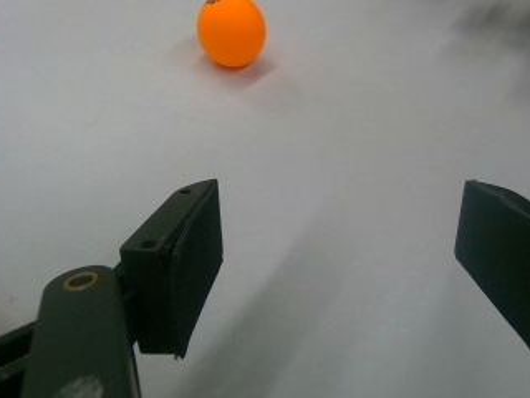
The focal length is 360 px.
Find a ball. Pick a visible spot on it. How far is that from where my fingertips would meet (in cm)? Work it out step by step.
Where the fingertips would meet: at (335, 205), depth ≈ 11.2 cm
Ball: at (231, 30), depth ≈ 19.7 cm
Forward = object depth − fingertip depth = 19.7 − 11.2 = 8.5 cm
Right of the fingertips ≈ -5.0 cm
Down from the fingertips ≈ -9.4 cm
Total distance = √(forward² + right² + down²) = √(8.5² + (-5.0)² + (-9.4)²) = 13.6 cm
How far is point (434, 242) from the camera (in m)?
0.171
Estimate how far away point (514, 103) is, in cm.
24.9
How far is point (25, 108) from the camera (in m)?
0.181
